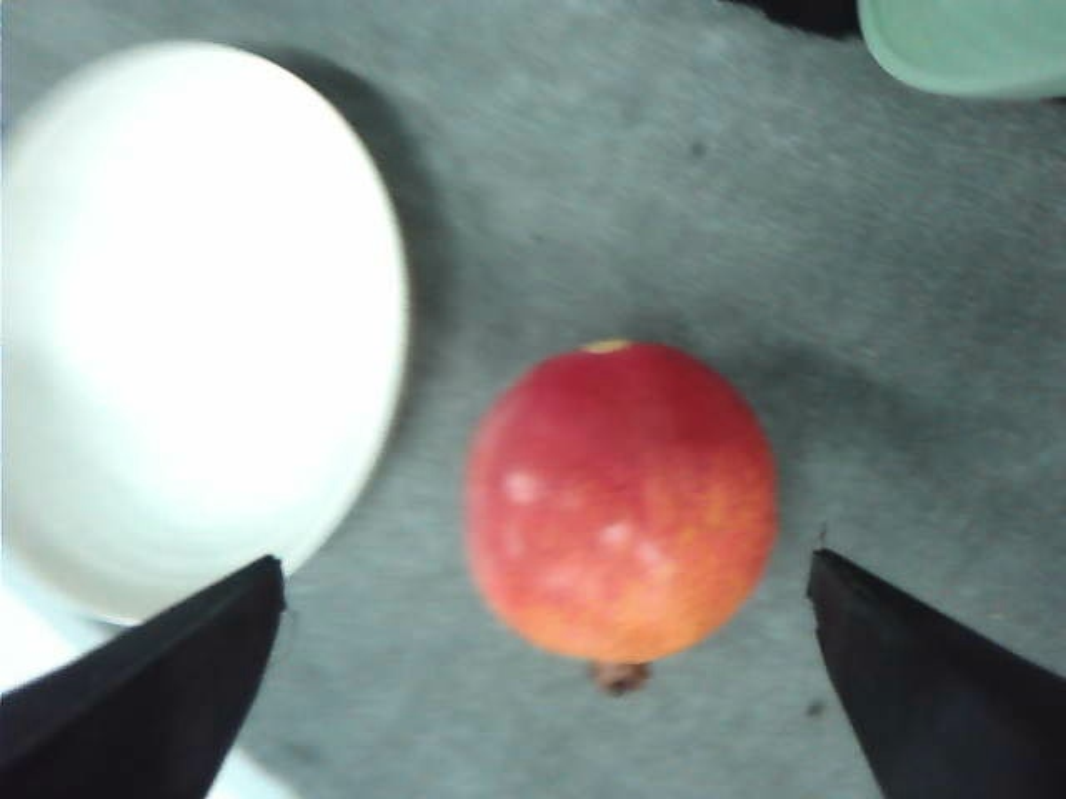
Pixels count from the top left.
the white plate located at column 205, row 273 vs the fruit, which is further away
the white plate
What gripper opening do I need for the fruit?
~0.079 m
